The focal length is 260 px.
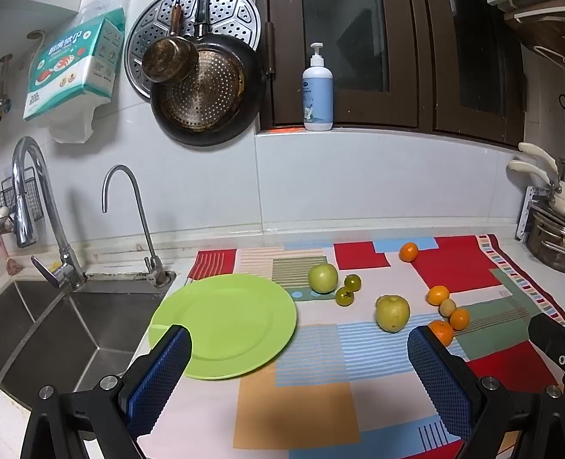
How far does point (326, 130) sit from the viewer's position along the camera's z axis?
50.5 cm

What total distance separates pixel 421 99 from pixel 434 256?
0.371 m

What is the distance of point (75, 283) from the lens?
1.677ft

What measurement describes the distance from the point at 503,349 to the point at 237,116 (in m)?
0.583

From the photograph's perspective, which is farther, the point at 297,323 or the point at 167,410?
the point at 297,323

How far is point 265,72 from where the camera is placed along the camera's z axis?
19.21 inches

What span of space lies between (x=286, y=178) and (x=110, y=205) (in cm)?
43.3

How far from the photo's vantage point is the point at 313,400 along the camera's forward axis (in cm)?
24.3

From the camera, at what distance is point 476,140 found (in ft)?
1.735

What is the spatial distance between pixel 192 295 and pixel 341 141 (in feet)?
1.319

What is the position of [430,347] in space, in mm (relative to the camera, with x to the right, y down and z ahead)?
(56, 44, 81)

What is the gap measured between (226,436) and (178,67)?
532mm

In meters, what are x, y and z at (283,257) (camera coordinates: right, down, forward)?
(0.002, 0.058, 0.536)

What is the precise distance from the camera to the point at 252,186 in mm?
536

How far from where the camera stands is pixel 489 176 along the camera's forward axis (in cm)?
50.6

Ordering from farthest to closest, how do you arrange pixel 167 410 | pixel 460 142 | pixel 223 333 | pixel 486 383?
pixel 460 142
pixel 223 333
pixel 167 410
pixel 486 383

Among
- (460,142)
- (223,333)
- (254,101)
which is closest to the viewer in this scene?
(223,333)

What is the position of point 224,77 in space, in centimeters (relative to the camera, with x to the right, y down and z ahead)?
(-10.6, -27.1, 40.4)

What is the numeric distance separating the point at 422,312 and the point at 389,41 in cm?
58.2

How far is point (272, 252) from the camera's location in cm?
55.3

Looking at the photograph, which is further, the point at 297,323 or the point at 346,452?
the point at 297,323

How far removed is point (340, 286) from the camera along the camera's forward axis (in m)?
0.440

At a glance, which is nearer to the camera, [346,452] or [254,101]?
[346,452]
